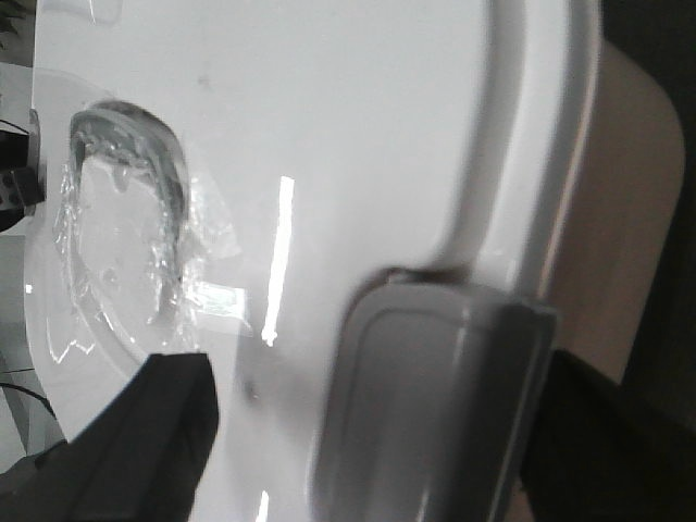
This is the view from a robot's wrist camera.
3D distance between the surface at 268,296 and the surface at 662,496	8.9 cm
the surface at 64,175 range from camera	25.2 cm
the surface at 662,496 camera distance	6.6 cm
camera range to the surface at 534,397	8.9 cm
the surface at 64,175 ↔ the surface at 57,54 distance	7.0 cm
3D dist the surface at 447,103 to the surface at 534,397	5.0 cm
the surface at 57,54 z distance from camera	27.5 cm
